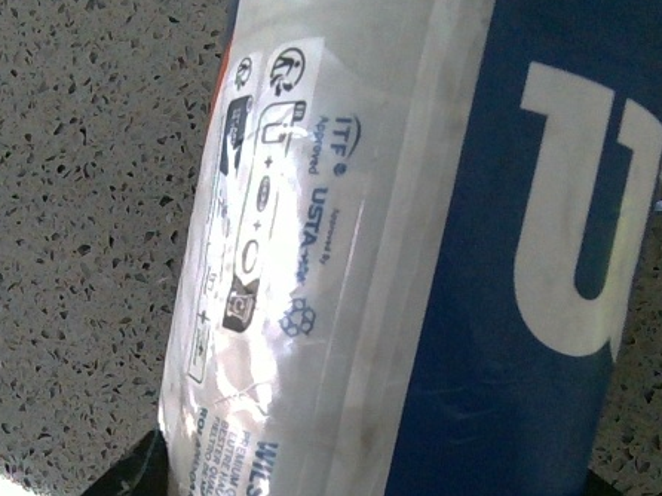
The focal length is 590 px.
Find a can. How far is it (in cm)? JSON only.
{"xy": [437, 152], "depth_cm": 6.8}
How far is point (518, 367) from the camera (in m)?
0.071
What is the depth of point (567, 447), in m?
0.071
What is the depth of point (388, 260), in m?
0.065
